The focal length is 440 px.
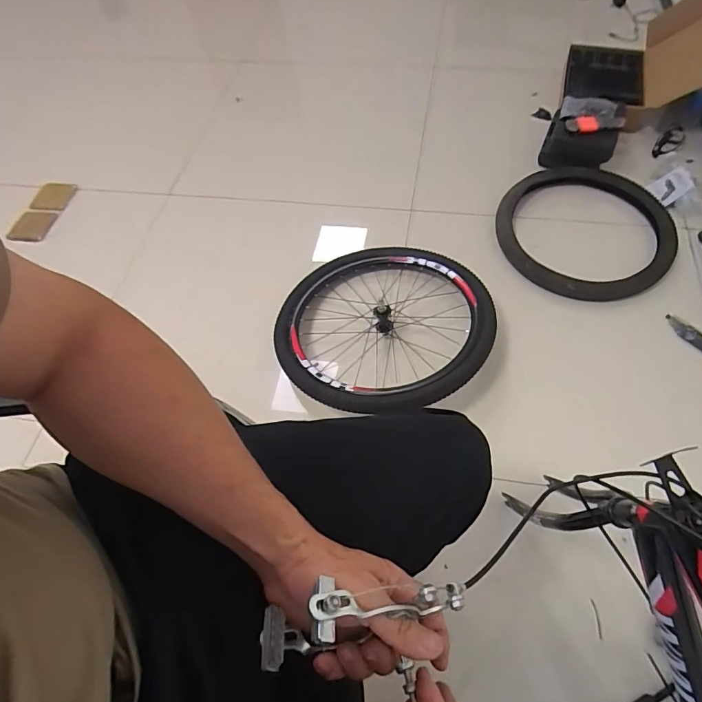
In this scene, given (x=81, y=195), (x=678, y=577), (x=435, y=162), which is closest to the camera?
(x=678, y=577)

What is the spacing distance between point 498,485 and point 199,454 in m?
0.733

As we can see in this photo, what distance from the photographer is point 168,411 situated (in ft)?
1.053

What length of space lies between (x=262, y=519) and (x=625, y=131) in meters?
1.556

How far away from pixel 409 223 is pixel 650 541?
46.08 inches

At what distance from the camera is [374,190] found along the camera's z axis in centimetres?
144.1

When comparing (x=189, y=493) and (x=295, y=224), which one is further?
(x=295, y=224)

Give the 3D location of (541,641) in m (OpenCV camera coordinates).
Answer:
(0.356, 0.542, 0.771)

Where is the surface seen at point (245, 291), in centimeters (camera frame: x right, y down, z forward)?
(-42.8, -24.0, 185.2)

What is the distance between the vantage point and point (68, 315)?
0.969ft

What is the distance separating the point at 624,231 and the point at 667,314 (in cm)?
25.9

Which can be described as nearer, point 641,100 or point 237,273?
point 641,100

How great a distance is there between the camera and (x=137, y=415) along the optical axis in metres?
0.313

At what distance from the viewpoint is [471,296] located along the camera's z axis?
1091 mm

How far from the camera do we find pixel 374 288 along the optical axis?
124.1 cm

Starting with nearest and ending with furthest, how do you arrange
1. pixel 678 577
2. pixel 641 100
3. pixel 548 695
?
pixel 678 577
pixel 548 695
pixel 641 100

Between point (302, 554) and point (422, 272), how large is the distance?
38.35 inches

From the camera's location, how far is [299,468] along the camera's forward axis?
1.400 feet

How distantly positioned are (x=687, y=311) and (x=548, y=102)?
0.850m

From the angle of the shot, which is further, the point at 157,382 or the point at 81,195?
the point at 81,195

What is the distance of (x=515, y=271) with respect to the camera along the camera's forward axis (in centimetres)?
119.8

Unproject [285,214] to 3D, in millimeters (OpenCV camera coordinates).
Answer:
(-218, -464, 1546)

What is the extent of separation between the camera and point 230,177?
1.513 meters
